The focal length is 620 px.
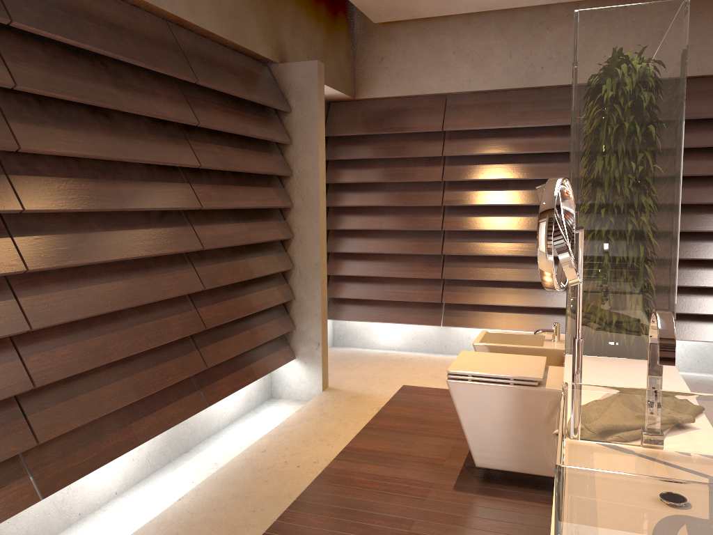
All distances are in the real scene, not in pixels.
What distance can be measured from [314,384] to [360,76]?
2.53 metres

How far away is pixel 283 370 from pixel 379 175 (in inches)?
72.0

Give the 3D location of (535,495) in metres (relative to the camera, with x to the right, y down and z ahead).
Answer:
(0.71, 0.90, 2.44)

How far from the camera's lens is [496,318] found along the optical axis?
4.74 meters

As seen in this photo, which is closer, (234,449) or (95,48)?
(95,48)

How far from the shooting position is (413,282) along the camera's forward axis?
16.3 ft

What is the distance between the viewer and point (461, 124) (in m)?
4.66

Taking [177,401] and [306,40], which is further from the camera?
[306,40]

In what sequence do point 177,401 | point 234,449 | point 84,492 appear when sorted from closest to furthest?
point 84,492 → point 177,401 → point 234,449

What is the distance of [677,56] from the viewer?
6.63ft

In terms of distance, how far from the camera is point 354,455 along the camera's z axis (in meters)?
2.85

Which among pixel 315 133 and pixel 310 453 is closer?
pixel 310 453

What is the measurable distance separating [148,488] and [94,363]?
77 centimetres

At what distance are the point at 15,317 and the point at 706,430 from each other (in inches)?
74.6

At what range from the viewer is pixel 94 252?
88.2 inches

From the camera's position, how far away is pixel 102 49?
2.23 meters

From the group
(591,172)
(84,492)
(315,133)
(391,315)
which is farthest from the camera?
(391,315)

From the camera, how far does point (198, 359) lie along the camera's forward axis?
2.90 meters

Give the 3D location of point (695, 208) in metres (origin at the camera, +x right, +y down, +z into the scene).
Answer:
(2.34, -0.41, 4.26)

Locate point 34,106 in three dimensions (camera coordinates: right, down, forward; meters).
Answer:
(-1.07, -0.54, 2.06)

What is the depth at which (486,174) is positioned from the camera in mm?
4640

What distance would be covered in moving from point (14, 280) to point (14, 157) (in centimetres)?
40

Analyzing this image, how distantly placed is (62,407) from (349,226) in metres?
3.16
